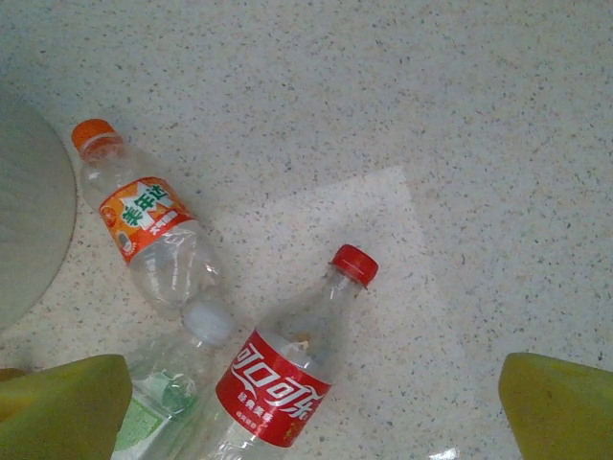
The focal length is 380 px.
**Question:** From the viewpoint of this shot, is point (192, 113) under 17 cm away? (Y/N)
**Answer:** N

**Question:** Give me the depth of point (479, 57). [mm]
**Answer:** 308 mm

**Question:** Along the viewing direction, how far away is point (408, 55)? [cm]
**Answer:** 31.0 cm

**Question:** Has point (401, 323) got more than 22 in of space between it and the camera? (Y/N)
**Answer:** N

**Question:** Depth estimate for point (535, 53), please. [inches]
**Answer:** 12.1 in

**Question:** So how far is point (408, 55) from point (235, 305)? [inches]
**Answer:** 9.7 in

